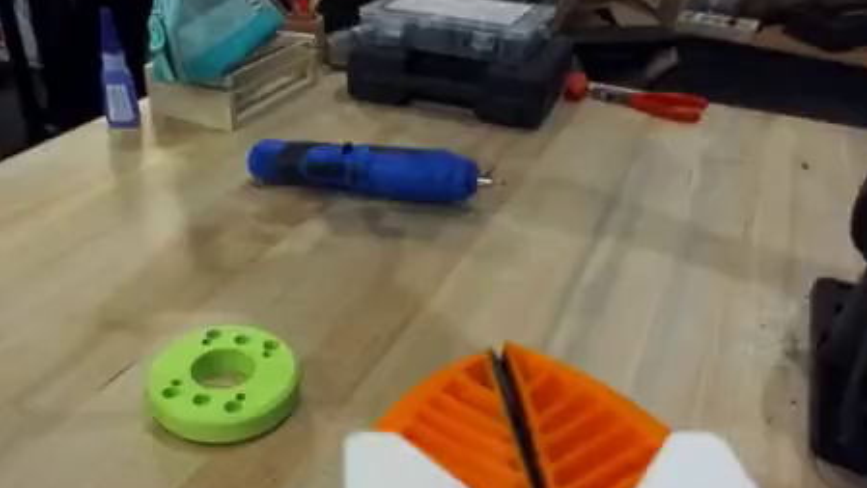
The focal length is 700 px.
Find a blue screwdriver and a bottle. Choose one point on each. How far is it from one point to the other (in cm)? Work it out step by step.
Blue screwdriver: pixel (429, 176), depth ≈ 59.9 cm
Bottle: pixel (120, 103), depth ≈ 74.3 cm
Difference across the image ≈ 32.6 cm
Depth difference = 74.3 - 59.9 = 14.4 cm
Total distance = √(difference across the image² + depth difference²) = √(32.6² + 14.4²) = 35.6 cm
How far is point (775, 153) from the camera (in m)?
0.746
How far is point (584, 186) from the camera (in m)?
0.671
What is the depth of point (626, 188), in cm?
66.9
